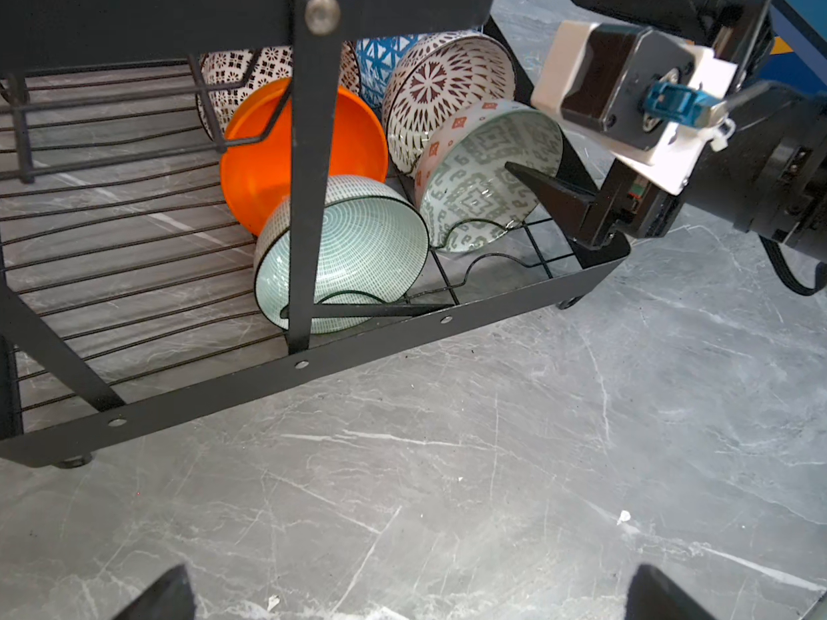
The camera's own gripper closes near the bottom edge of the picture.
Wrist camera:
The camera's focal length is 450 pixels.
Q: sideways move needed to align with the orange bowl at pixel column 253, row 165?
A: Left by 10.3 cm
Q: Should the end effector go left or right so it's aligned with the dish rack at pixel column 80, row 243?
A: Left
Q: up or down, gripper frame, gripper line to the orange bowl at pixel column 253, row 165, how far
A: Up by 4.8 cm
Q: Find: distance between gripper tips and the white lattice bowl at pixel column 467, row 187.
A: 31.4 cm
Q: Lateral shift needed to align the end effector with the grey-green geometric bowl at pixel column 373, row 251?
A: Left by 2.3 cm
Q: Forward distance along the gripper's pointing direction, fingertips to the orange bowl at pixel column 253, row 165?
A: 25.8 cm
